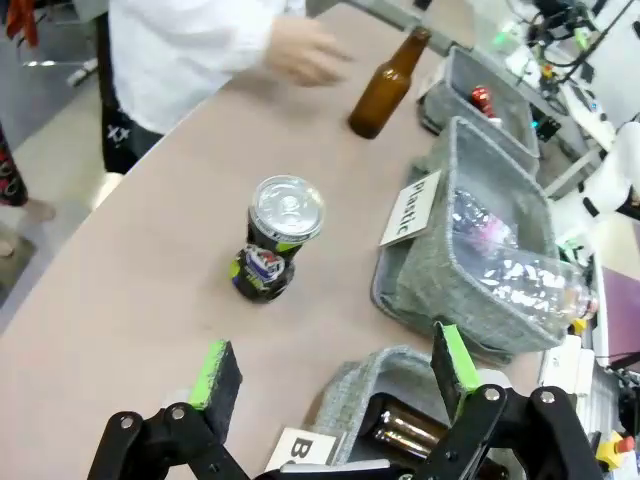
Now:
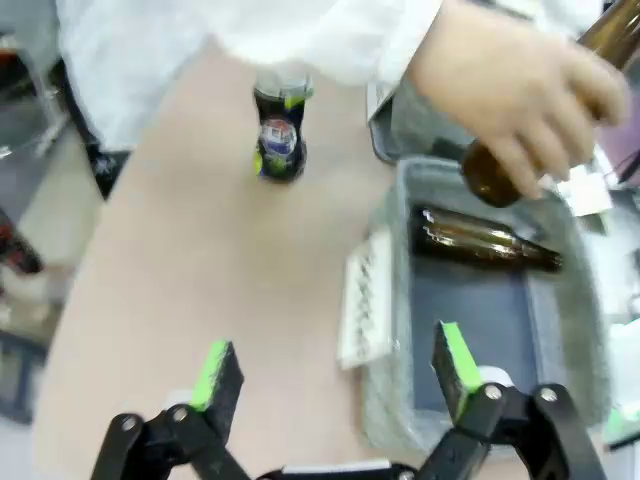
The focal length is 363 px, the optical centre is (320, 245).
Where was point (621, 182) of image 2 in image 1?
[610, 368]
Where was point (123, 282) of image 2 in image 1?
[52, 348]
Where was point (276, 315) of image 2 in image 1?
hidden
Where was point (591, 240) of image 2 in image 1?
hidden
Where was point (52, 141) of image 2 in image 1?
[87, 74]
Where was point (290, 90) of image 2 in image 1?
[288, 235]
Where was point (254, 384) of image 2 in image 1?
out of view
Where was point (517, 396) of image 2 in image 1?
on the gripper
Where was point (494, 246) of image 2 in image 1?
hidden
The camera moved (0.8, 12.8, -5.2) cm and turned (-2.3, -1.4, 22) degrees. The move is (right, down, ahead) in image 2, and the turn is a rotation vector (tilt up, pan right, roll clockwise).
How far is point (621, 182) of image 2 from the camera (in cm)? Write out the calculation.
Match in image 1: (610, 368)
Lens distortion: too large to triangulate
Depth ≈ 60.4 cm
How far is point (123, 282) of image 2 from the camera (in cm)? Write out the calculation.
Match in image 1: (52, 348)
Lens distortion: too large to triangulate
Depth ≈ 31.6 cm
